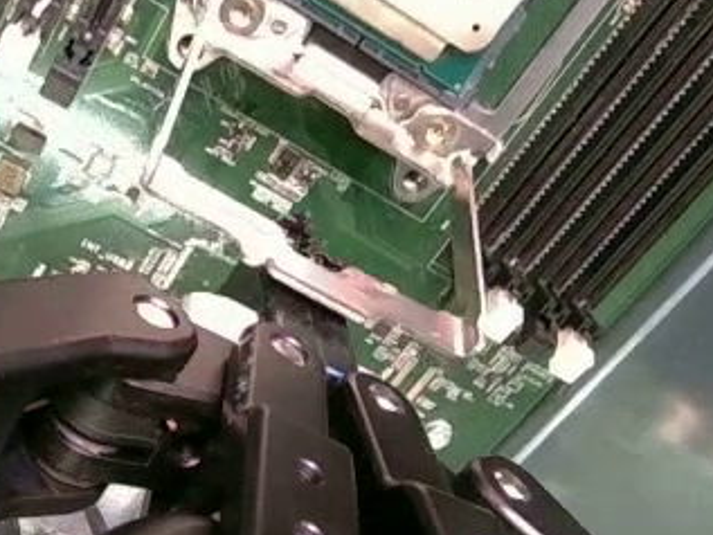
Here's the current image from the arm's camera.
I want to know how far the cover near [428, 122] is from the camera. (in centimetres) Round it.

19

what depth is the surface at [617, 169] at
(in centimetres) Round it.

20

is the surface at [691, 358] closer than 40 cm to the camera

Yes.

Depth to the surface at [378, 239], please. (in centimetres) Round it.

21

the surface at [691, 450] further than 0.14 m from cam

Yes.

